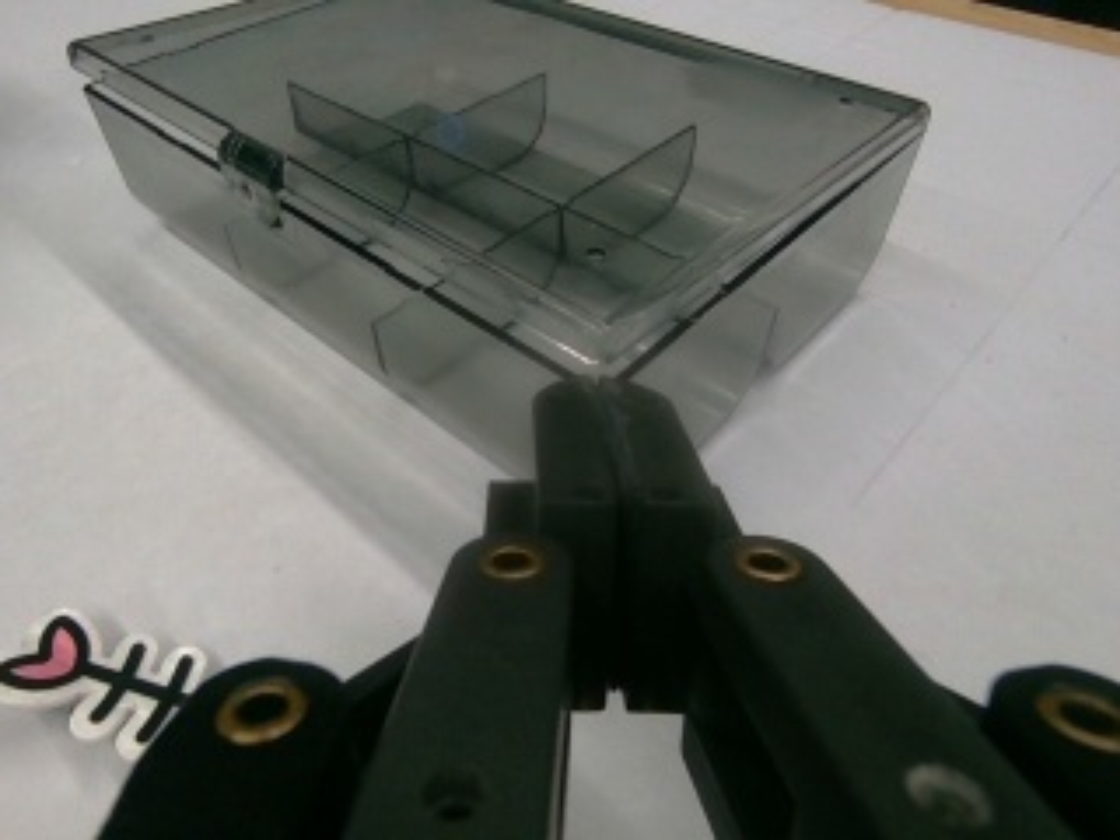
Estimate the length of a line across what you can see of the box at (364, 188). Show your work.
Actual size: about 20.0 cm
Opposite edges: (96, 114), (831, 318)
Apparent size = sqrt((831 - 96)^2 + (318 - 114)^2) = 763 px
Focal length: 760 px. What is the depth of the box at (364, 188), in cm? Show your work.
Depth = focal length * actual size / apparent size = 760 * 20.0 / 763 = 19.9 cm
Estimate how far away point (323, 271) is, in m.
0.162
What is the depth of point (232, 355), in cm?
19.3
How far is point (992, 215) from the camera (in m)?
0.233
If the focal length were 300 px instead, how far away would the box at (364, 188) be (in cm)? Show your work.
Depth = focal length * actual size / apparent size = 300 * 20.0 / 763 = 7.9 cm
